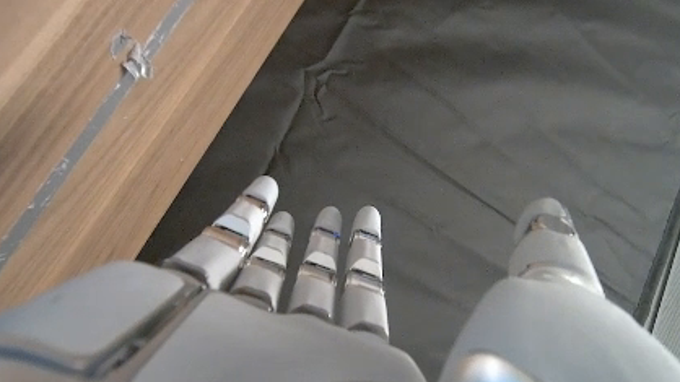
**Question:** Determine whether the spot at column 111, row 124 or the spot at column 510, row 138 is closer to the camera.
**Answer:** the spot at column 111, row 124

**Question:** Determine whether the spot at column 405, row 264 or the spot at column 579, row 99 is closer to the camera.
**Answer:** the spot at column 405, row 264

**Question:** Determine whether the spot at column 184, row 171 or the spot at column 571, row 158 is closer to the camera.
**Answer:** the spot at column 184, row 171

